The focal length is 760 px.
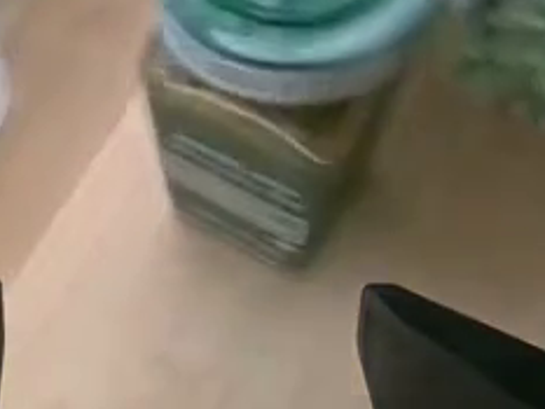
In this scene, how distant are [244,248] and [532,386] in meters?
0.139

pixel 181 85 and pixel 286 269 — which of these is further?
pixel 286 269

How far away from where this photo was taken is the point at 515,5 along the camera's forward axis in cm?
14.3

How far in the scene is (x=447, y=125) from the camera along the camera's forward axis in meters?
0.235

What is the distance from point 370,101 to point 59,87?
0.121m

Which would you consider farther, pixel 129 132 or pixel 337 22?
pixel 129 132

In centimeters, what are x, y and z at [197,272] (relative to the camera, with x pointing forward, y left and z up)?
(21.6, 2.2, -1.9)

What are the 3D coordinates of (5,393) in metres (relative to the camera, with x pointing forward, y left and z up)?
(0.200, 0.073, -0.053)

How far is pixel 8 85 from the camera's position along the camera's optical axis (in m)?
0.228

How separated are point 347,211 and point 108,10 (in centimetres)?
10.1

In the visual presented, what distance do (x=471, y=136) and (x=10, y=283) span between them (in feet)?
0.456

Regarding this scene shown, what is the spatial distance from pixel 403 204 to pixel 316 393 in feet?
0.192

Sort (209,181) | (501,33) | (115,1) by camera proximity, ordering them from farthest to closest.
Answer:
(115,1) > (209,181) > (501,33)

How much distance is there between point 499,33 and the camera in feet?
0.475

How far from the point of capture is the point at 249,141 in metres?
0.151

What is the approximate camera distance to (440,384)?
9.1 centimetres

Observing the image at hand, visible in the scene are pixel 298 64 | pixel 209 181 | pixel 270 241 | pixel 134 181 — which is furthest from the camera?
pixel 134 181

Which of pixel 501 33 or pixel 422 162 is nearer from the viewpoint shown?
pixel 501 33

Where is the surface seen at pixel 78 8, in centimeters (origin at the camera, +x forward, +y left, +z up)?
(24.3, 6.4, 6.5)

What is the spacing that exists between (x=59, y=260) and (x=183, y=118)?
0.272ft

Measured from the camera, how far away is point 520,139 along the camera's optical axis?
0.235 metres

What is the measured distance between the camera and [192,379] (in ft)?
0.675

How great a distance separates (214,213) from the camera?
199 mm
